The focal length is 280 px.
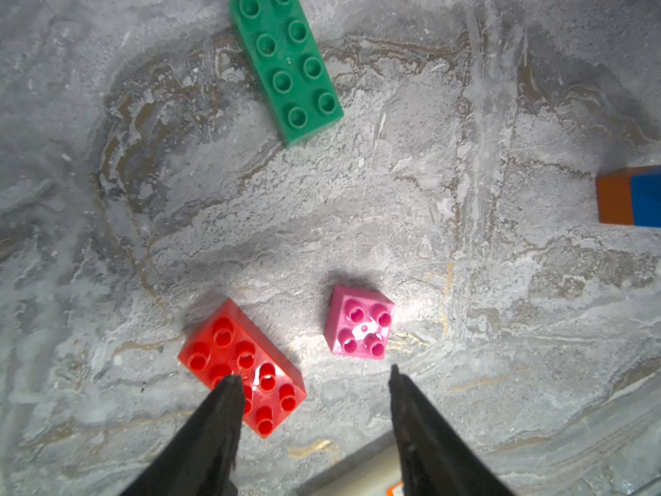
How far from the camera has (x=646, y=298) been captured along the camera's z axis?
233 millimetres

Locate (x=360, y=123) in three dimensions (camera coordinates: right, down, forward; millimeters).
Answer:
(17, -68, 159)

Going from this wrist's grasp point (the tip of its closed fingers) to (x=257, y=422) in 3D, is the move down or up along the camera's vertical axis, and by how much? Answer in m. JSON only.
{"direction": "down", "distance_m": 0.039}

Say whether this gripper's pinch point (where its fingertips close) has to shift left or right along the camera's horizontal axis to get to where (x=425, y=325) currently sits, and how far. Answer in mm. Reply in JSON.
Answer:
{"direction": "right", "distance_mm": 66}

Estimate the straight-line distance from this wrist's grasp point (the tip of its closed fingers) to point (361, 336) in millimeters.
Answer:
65

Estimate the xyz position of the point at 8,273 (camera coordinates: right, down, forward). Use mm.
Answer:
(-156, 12, 127)

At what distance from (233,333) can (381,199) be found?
108 millimetres

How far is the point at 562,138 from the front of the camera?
0.193 metres

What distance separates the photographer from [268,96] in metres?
0.128

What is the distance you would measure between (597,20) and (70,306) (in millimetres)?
356

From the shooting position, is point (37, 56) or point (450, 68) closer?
point (37, 56)

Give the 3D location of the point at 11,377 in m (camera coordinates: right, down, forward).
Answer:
(-0.160, 0.061, 0.134)

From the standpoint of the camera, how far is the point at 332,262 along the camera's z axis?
167 millimetres

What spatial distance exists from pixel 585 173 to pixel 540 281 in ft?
0.253

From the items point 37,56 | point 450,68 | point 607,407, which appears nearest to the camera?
point 37,56

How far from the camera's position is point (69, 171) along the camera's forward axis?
127 millimetres

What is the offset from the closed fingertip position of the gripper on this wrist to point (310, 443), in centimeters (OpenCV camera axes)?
(-0.9, 6.9, 8.4)

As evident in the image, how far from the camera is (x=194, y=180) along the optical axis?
0.464 feet

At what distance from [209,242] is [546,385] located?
25.9 cm

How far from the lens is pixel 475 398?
0.207 m

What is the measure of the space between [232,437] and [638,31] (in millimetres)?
330

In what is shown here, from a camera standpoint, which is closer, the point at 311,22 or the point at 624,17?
the point at 311,22

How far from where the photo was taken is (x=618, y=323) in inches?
9.04

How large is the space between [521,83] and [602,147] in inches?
3.13

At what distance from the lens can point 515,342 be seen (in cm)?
20.8

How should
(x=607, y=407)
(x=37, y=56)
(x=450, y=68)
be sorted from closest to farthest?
(x=37, y=56) < (x=450, y=68) < (x=607, y=407)
